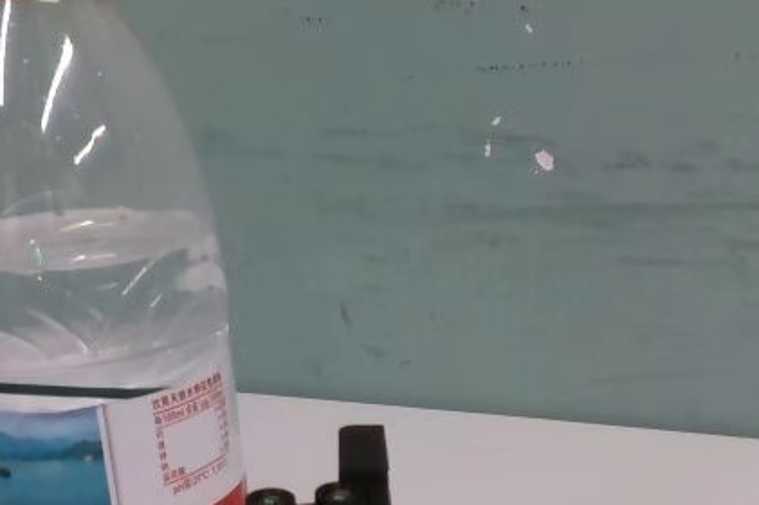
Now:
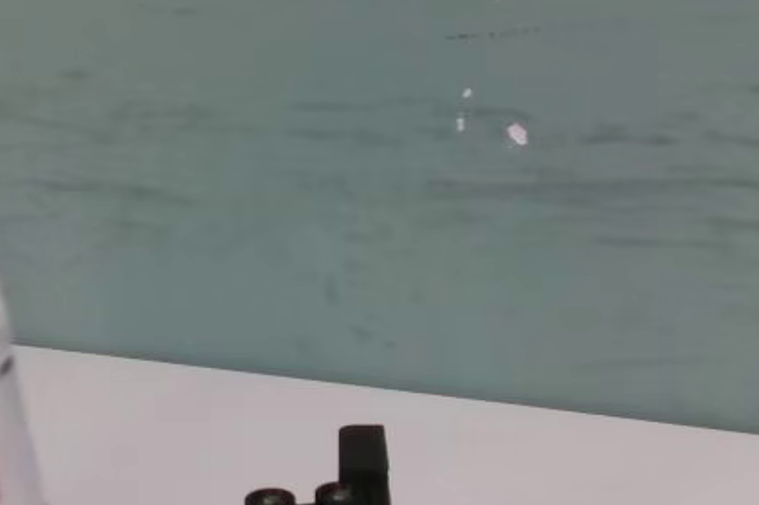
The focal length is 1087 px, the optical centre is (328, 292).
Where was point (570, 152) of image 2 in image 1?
[595, 177]
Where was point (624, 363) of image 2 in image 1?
[641, 374]
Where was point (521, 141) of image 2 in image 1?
[548, 167]
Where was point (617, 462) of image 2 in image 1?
[648, 463]
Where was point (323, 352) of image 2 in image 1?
[334, 375]
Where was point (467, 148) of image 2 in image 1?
[493, 174]
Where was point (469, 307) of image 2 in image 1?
[488, 326]
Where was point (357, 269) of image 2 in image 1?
[375, 292]
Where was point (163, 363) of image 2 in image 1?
hidden
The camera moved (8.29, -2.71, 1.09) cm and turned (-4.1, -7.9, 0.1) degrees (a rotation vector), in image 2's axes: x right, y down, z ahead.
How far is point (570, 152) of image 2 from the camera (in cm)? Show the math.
Same point in image 1: (595, 177)
Lens distortion: small
Corrected for the turn = (595, 177) rotated by (4.1, 7.9, -0.1) degrees = (764, 90)
Disparity in x = 764 − 570 = 194 px
Pixels from centre = 764 − 328 = 436 px
Depth = (focal length × move right − pixels from centre × move ahead) / disparity = (1087 × 8.29 − 436 × 1.09) / 194 = (9011.23 − 475.24) / 194 = 8535.99 / 194 = 44.0 cm
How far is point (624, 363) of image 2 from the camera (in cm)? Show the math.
Same point in image 1: (641, 374)
Lens distortion: small
Corrected for the turn = (641, 374) rotated by (4.1, 7.9, -0.1) degrees = (810, 297)
Disparity in x = 810 − 624 = 186 px
Pixels from centre = 810 − 328 = 482 px
Depth = (focal length × move right − pixels from centre × move ahead) / disparity = (1087 × 8.29 − 482 × 1.09) / 186 = (9011.23 − 525.38) / 186 = 8485.85 / 186 = 45.6 cm
